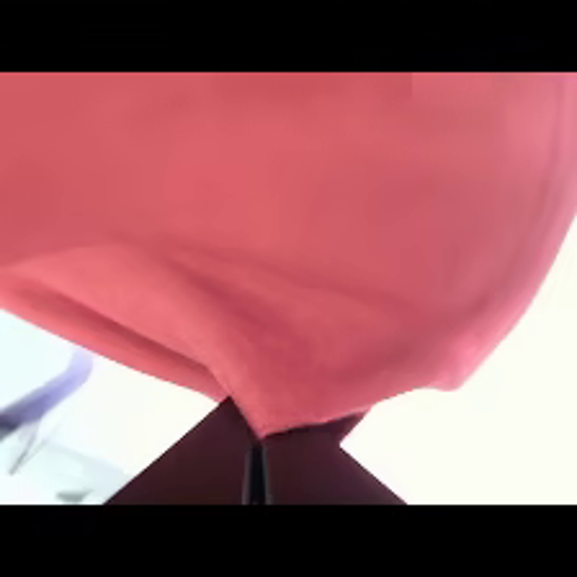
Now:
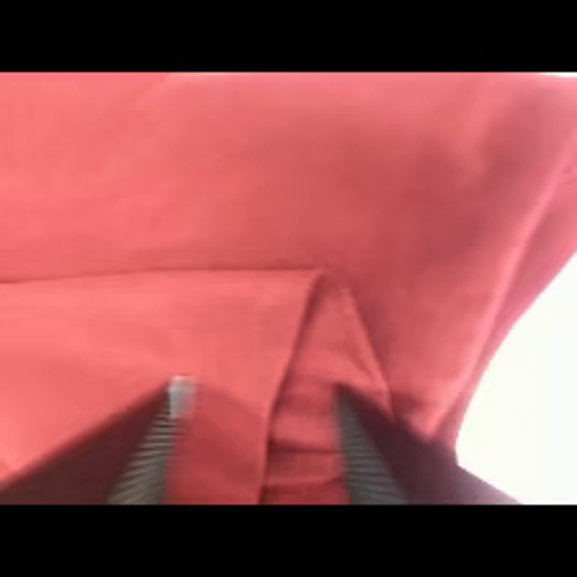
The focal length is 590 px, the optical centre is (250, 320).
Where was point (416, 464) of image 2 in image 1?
on the gripper
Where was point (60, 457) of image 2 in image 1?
on the gripper
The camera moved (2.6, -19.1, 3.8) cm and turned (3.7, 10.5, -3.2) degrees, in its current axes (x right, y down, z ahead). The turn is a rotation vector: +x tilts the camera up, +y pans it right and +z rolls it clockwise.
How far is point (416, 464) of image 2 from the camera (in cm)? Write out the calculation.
Same point in image 1: it moves with the camera, so can't triangulate
Depth by eye ≈ 13.7 cm
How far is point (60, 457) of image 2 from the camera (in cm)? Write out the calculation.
Same point in image 1: it moves with the camera, so can't triangulate
Depth by eye ≈ 13.8 cm
